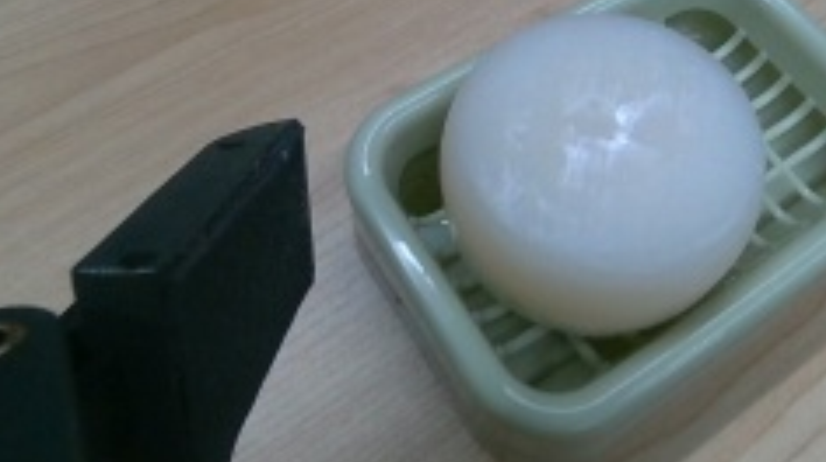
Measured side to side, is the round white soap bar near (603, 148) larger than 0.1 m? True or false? false
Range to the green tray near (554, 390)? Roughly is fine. 0.15 m
